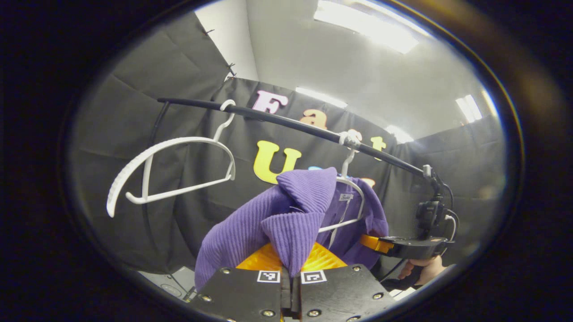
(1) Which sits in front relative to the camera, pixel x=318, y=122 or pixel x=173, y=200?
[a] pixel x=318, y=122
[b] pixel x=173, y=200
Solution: b
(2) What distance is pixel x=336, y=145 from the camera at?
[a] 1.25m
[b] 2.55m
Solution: a
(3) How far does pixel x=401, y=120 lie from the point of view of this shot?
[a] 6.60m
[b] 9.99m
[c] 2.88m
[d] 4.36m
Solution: c
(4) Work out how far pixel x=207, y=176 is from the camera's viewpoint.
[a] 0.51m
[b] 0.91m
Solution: b
